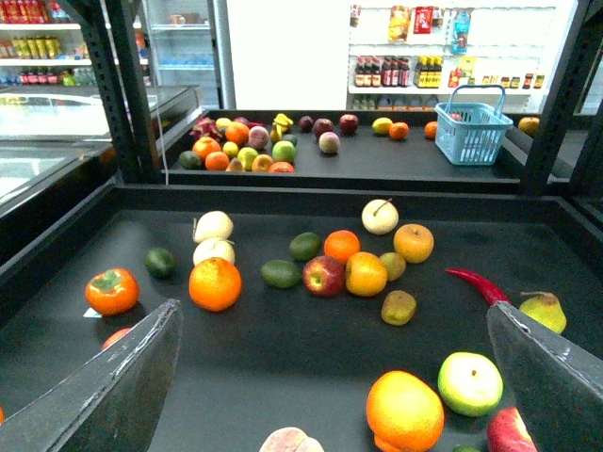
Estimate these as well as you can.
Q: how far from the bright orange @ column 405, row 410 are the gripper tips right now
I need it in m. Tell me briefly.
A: The fingertips are 0.426 metres from the bright orange @ column 405, row 410.
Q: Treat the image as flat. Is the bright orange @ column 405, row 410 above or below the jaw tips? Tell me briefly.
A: In the image, the bright orange @ column 405, row 410 is below the jaw tips.
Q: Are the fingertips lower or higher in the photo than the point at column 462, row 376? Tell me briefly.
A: The fingertips are higher in the photo.
